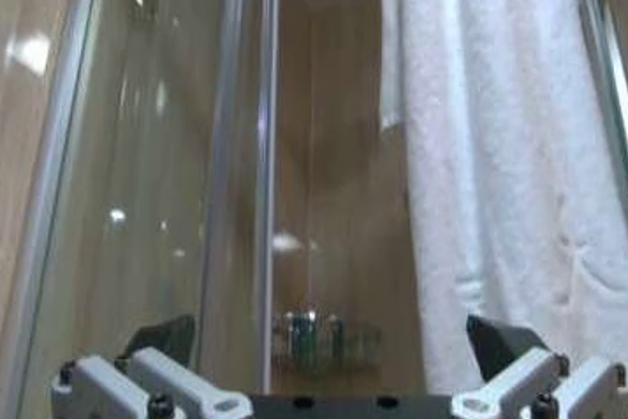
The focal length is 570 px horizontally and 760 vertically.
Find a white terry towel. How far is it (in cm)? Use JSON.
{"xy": [518, 217], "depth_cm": 54.8}
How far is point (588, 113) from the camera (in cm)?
63.0
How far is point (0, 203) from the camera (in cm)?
89.4
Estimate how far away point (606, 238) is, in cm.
55.4
